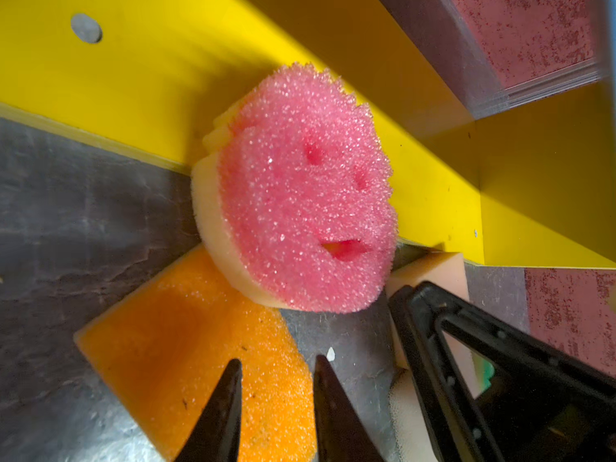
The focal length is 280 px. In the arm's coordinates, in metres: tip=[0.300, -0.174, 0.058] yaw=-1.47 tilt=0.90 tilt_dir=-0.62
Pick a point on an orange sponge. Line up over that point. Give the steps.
Orange sponge: at (194, 344)
Going straight down, the gripper lands at: (230, 353)
Offset right in the image ≈ -0.016 m
Offset up in the image ≈ 0.006 m
Image right, in the arm's axes = (cos(yaw), sin(yaw)) = (cos(-1.47), sin(-1.47)) = (0.101, -0.995)
Image up, in the arm's axes = (-sin(yaw), cos(yaw)) = (0.995, 0.101)
Move = offset right × image right + offset up × image up = -0.016 × (0.101, -0.995) + 0.006 × (0.995, 0.101) = (0.004, 0.017) m
Target = tip + move = (0.300, -0.174) + (0.004, 0.017) = (0.304, -0.157) m
Length of the move = √(0.004² + 0.017²) = 0.017 m
Already lined up (within 0.02 m)? 0.017 < 0.02, so yes
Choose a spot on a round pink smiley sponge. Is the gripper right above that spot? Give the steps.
Round pink smiley sponge: at (305, 191)
Going straight down, the gripper lands at: (230, 353)
Offset right in the image ≈ 0.012 m
Offset up in the image ≈ 0.060 m
Image right, in the arm's axes = (cos(yaw), sin(yaw)) = (cos(-1.47), sin(-1.47)) = (0.101, -0.995)
Image up, in the arm's axes = (-sin(yaw), cos(yaw)) = (0.995, 0.101)
Move = offset right × image right + offset up × image up = 0.012 × (0.101, -0.995) + 0.060 × (0.995, 0.101) = (0.061, -0.006) m
Target = tip + move = (0.300, -0.174) + (0.061, -0.006) = (0.361, -0.180) m
Length of the move = √(0.061² + (-0.006)²) = 0.061 m
Lined up (within 0.02 m)? 0.061 ≥ 0.02, so no
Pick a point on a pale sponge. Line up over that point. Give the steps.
Pale sponge: at (437, 268)
Going straight down, the gripper lands at: (230, 353)
Offset right in the image ≈ 0.196 m
Offset up in the image ≈ 0.028 m
Image right, in the arm's axes = (cos(yaw), sin(yaw)) = (cos(-1.47), sin(-1.47)) = (0.101, -0.995)
Image up, in the arm's axes = (-sin(yaw), cos(yaw)) = (0.995, 0.101)
Move = offset right × image right + offset up × image up = 0.196 × (0.101, -0.995) + 0.028 × (0.995, 0.101) = (0.048, -0.192) m
Target = tip + move = (0.300, -0.174) + (0.048, -0.192) = (0.348, -0.366) m
Length of the move = √(0.048² + (-0.192)²) = 0.198 m
Already lined up (within 0.02 m)? 0.198 ≥ 0.02, so no
